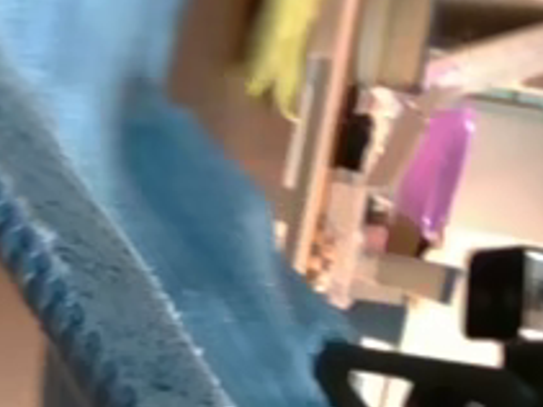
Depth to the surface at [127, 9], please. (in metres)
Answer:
0.38 m.
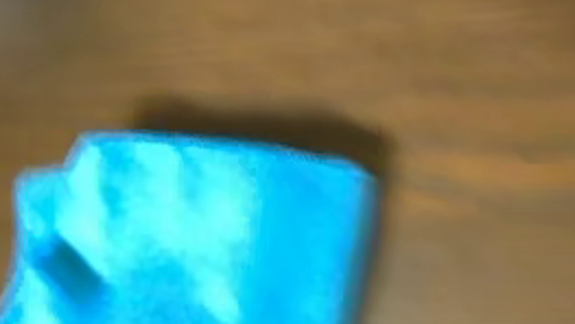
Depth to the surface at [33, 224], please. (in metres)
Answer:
0.33 m.
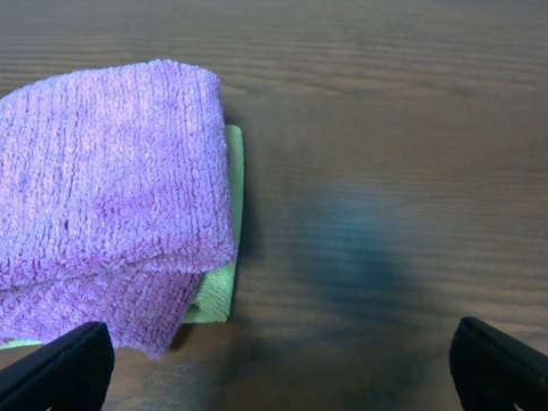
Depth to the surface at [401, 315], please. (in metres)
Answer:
0.19 m.
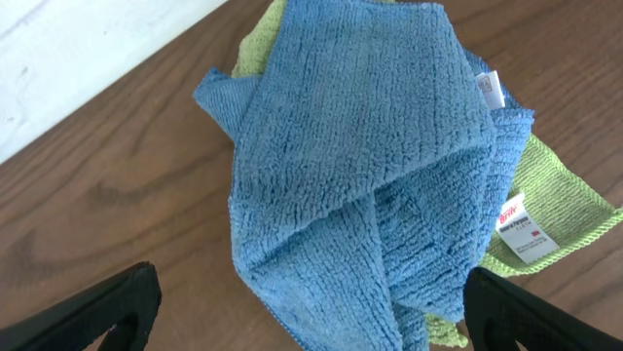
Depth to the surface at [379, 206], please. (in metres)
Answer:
0.16 m.
